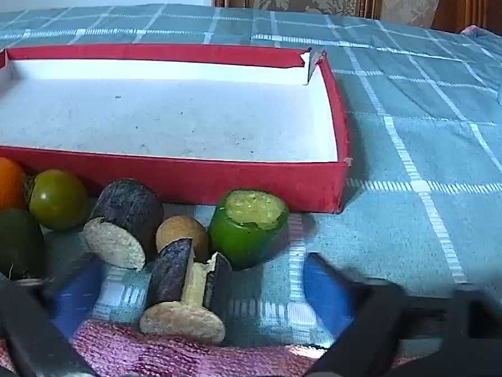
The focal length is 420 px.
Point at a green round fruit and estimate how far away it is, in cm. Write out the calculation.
Pixel: (58, 200)
Endpoints: (51, 229), (68, 172)
Apparent span = √((68 - 51)² + (229 - 172)²) = 59 px
Actual span ≈ 3.1 cm
Distance from the camera = focal length × actual span / apparent span = 420 × 3.1 / 59 = 22.1 cm
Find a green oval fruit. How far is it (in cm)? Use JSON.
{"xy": [11, 238], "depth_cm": 18.3}
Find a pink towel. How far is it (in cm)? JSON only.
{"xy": [133, 349], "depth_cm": 14.1}
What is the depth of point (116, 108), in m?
0.343
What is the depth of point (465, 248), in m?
0.206
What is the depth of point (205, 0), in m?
0.939
